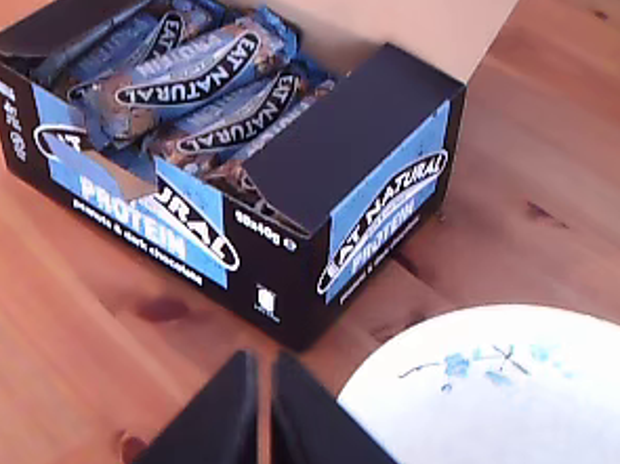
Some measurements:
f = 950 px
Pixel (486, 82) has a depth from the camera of 648mm.
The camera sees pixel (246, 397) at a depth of 115mm.
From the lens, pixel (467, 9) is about 512mm away.
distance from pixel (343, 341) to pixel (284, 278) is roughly 67mm
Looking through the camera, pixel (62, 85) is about 496mm away.
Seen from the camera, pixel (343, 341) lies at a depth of 498mm.
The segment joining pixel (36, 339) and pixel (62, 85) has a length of 135mm.
